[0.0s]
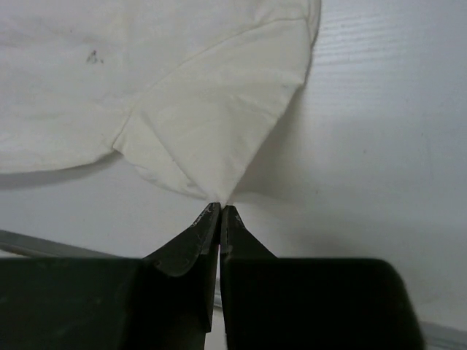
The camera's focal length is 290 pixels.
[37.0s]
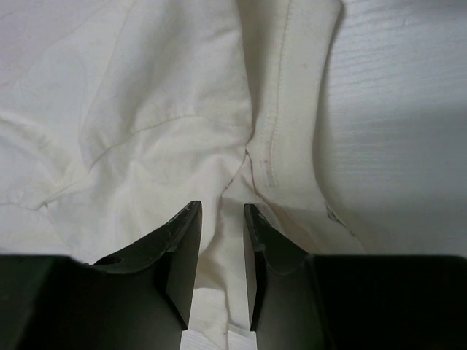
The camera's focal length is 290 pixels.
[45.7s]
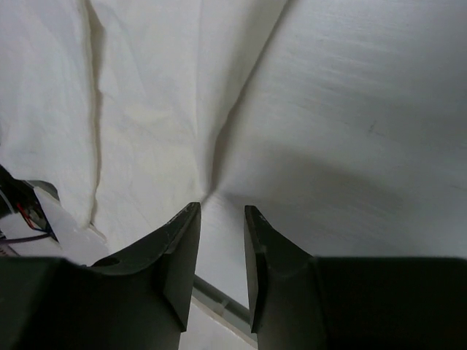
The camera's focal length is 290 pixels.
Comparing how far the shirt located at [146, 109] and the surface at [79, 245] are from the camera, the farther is the surface at [79, 245].
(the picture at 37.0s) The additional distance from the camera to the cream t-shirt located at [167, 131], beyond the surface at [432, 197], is 4.9 cm.
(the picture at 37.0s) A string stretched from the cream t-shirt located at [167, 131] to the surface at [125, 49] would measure 4.9 cm.
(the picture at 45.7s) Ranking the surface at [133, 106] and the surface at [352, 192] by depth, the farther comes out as the surface at [133, 106].
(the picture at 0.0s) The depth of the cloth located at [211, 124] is 24.0 cm.
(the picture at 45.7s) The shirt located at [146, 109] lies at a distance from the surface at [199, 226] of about 7.5 cm.
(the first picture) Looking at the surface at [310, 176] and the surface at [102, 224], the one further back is the surface at [102, 224].
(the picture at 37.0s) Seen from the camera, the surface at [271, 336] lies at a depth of 7.6 cm.
